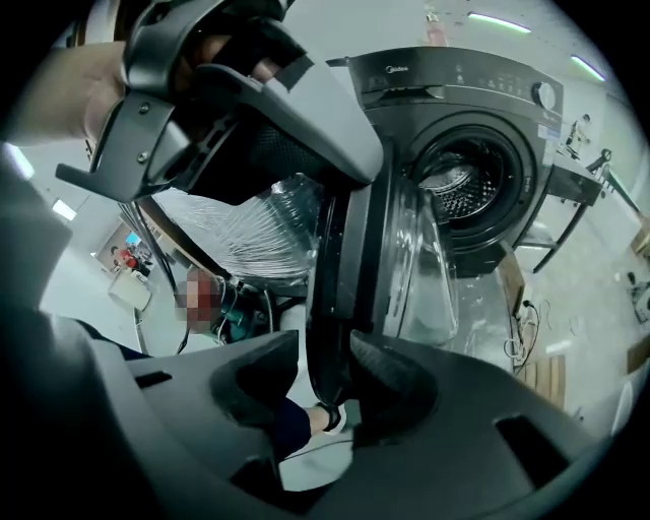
The distance between the lens and the point at column 219, row 253 is 63 centimeters.
From the lens, the point at column 204, row 321 is about 54 centimeters away.
The estimated distance from the point at column 356, row 167 to the point at column 211, row 288 is 78 centimeters.
The point at column 352, row 165 sits 9 centimeters from the camera.
Measured from the camera, the farther of the point at column 254, row 207 and the point at column 211, row 288 is the point at column 211, row 288.
Along the camera's viewing axis, the point at column 221, row 286 is 66 centimeters out.
From the viewpoint of this photo, the point at column 356, row 167 is 9 centimeters away.
